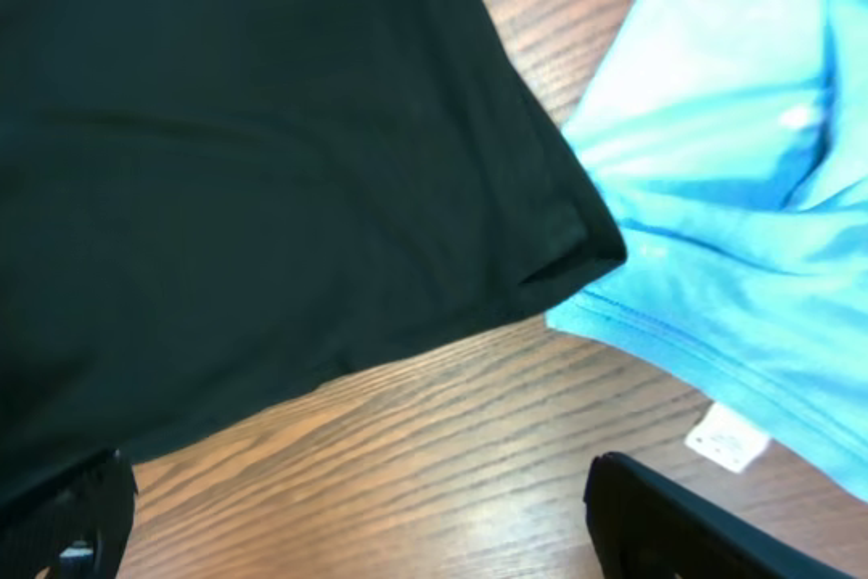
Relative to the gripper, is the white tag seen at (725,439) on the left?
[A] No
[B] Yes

A

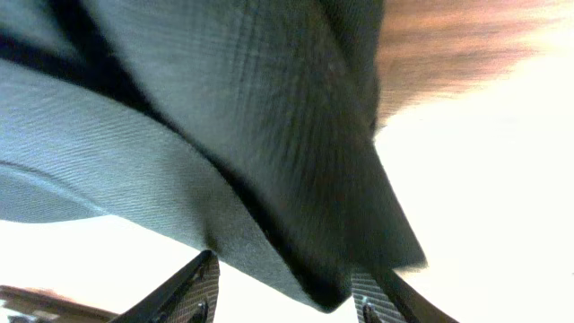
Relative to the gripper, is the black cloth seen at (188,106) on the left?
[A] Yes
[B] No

A

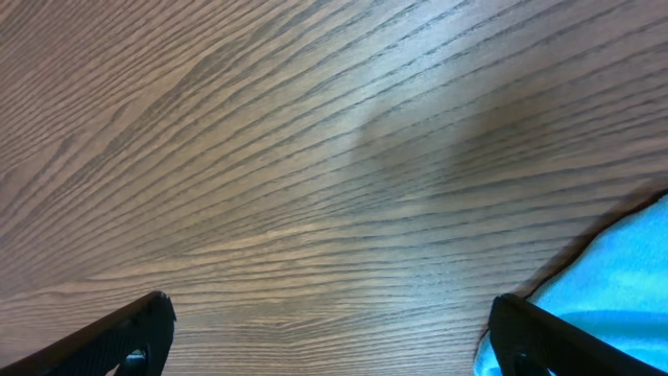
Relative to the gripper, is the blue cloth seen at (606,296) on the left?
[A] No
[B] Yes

A

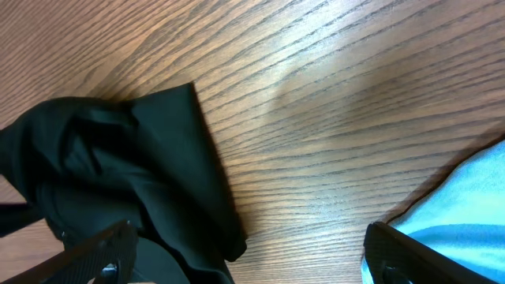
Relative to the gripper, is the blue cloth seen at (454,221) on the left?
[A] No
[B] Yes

A

